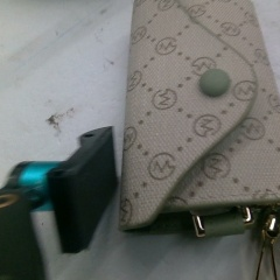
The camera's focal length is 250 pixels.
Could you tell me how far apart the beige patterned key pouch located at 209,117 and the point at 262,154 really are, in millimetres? 21 millimetres
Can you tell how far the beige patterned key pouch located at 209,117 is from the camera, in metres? 0.077 metres
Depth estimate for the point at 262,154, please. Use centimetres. 7.6 centimetres
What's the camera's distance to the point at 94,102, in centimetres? 12.5 centimetres
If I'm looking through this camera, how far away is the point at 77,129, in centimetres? 11.9 centimetres
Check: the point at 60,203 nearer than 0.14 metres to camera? yes
